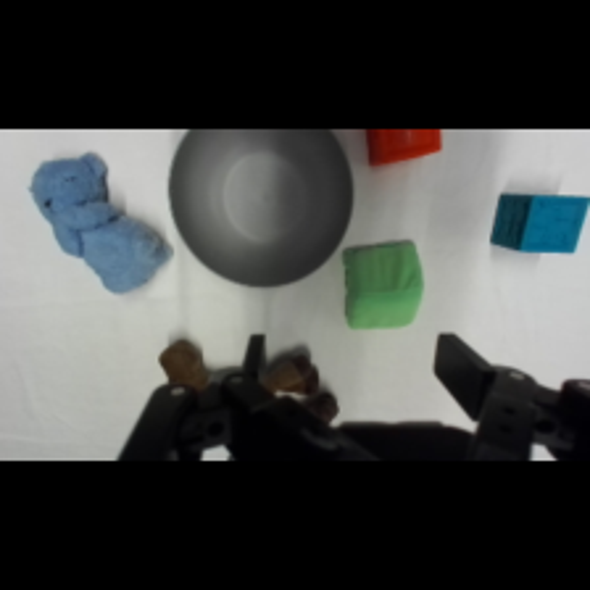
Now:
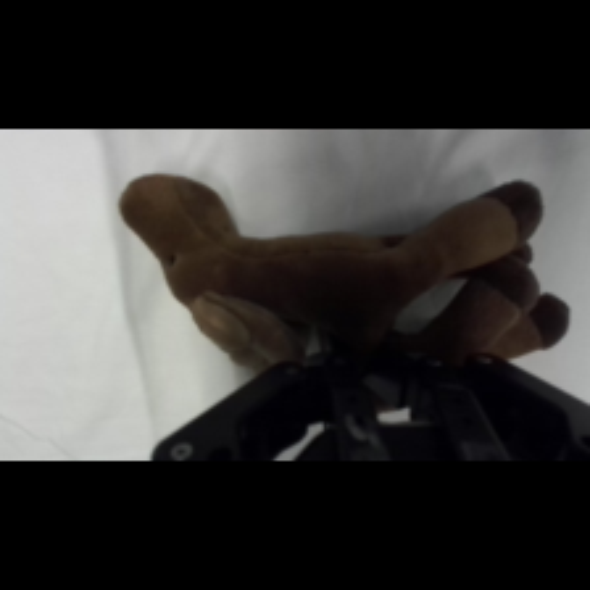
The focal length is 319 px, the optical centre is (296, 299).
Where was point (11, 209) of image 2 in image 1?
[83, 329]
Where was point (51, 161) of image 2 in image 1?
[106, 313]
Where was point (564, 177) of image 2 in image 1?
[331, 354]
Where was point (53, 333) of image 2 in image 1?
[94, 383]
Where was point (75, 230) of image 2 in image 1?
[113, 342]
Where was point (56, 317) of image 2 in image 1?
[96, 377]
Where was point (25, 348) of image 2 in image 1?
[77, 388]
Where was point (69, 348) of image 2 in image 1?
[101, 391]
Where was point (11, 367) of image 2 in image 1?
[68, 396]
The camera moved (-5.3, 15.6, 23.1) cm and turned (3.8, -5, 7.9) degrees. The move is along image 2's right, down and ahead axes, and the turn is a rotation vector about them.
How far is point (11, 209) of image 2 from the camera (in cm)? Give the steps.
Same point in image 1: (83, 329)
Lens distortion: small
Corrected for the turn = (83, 329) rotated by (-3.8, 5, -7.9) degrees = (126, 374)
Shift in y = 374 - 209 = 165 px
Pixels from centre = 374 - 299 = 75 px
Depth = (focal length * move down - pixels from centre * move ahead) / shift = (319 * 15.6 - 75 * 23.1) / 165 = (4976.4 - 1732.5) / 165 = 3243.9 / 165 = 19.7 cm
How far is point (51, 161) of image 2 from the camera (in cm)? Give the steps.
Same point in image 1: (106, 313)
Lens distortion: small
Corrected for the turn = (106, 313) rotated by (-3.8, 5, -7.9) degrees = (146, 356)
Shift in y = 356 - 161 = 195 px
Pixels from centre = 356 - 299 = 57 px
Depth = (focal length * move down - pixels from centre * move ahead) / shift = (319 * 15.6 - 57 * 23.1) / 195 = (4976.4 - 1316.7) / 195 = 3659.7 / 195 = 18.8 cm
